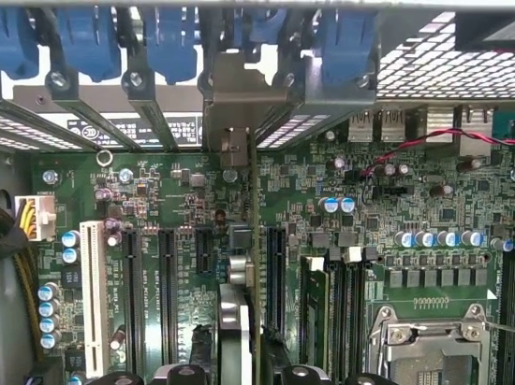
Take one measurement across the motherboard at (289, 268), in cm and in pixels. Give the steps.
Actual span ≈ 27.4 cm
Edge pixels: (38, 248), (501, 285)
Apparent span = √((501 - 38)² + (285 - 248)²) = 464 px
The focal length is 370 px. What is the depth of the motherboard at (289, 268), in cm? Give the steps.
Distance = focal length · actual span / apparent span = 370 · 27.4 / 464 = 21.8 cm
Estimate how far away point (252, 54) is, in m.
0.10
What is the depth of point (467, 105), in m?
0.18
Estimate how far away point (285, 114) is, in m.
0.12
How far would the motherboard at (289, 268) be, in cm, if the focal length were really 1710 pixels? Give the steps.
Distance = focal length · actual span / apparent span = 1710 · 27.4 / 464 = 101.0 cm
